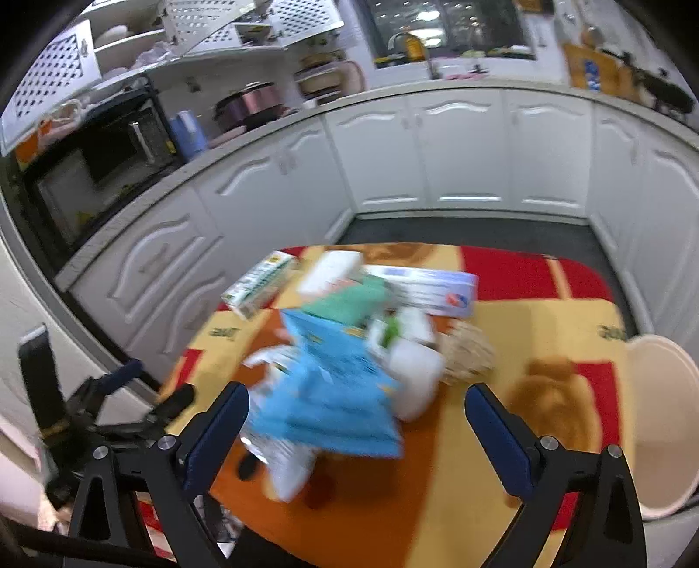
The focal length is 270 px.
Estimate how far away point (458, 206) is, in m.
1.30
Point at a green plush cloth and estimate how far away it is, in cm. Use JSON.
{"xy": [348, 306], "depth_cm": 23.0}
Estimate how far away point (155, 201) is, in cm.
52.0
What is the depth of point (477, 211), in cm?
127.6
